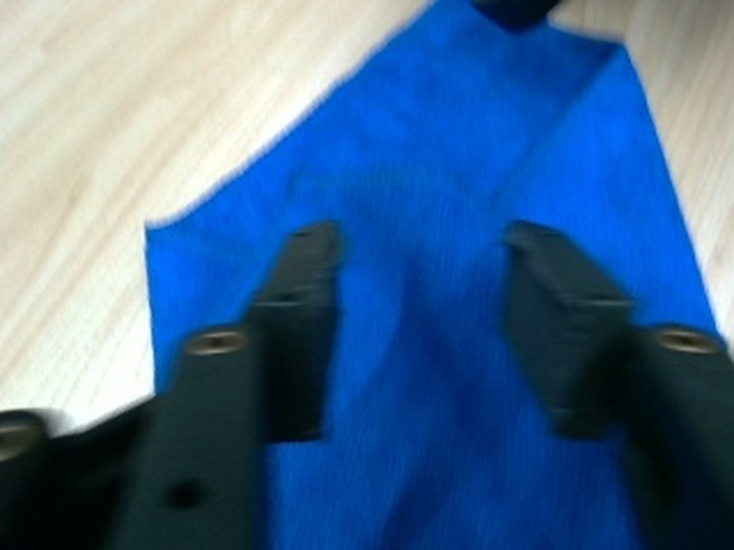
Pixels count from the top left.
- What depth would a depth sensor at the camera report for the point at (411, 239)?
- Roughly 13.5 cm
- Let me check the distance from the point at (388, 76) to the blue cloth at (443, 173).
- Roughly 5.2 cm
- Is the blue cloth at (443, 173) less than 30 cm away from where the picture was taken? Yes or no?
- Yes
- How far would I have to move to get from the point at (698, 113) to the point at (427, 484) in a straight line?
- Roughly 15.4 cm
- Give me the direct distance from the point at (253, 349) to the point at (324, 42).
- Roughly 15.9 cm
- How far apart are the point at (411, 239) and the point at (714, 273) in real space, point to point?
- Roughly 9.1 cm
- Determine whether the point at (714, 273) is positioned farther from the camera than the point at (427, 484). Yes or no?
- Yes
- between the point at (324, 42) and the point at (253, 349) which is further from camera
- The point at (324, 42)
